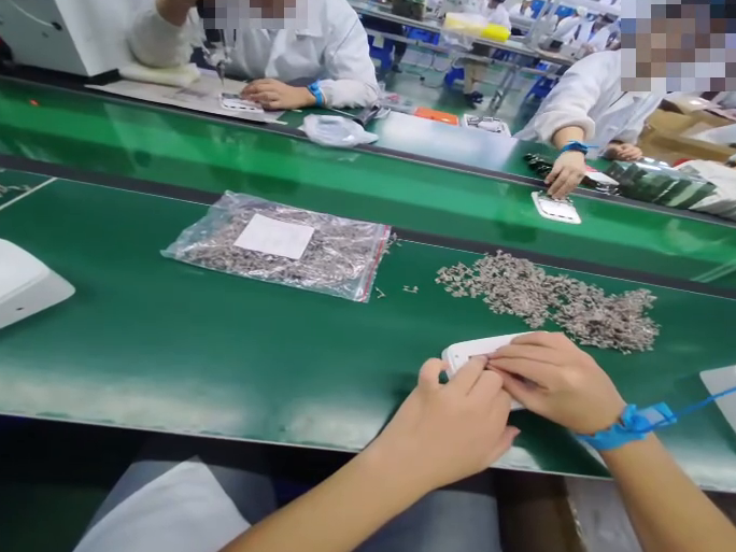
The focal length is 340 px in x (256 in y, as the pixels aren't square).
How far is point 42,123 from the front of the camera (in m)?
0.79

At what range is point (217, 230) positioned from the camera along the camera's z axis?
17.68 inches

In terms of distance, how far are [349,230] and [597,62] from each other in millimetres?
997

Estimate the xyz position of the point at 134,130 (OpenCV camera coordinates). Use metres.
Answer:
(-0.583, -0.485, 0.861)

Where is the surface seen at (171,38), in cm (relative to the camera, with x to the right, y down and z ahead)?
(-40.2, -64.5, 68.3)

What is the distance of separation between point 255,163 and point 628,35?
1113mm

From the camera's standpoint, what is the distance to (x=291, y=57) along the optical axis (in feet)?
2.87

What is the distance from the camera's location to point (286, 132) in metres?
0.72

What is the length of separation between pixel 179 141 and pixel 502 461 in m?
1.13

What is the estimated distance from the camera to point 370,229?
0.50 meters

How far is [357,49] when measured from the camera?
34.06 inches

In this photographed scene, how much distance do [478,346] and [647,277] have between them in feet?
2.77

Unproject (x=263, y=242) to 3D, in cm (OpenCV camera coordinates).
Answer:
(-12.9, -5.8, 43.0)

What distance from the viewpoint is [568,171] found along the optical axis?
690 millimetres

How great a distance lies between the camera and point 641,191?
0.81 meters

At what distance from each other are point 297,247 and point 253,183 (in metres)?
0.78

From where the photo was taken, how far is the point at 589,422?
28.6 centimetres
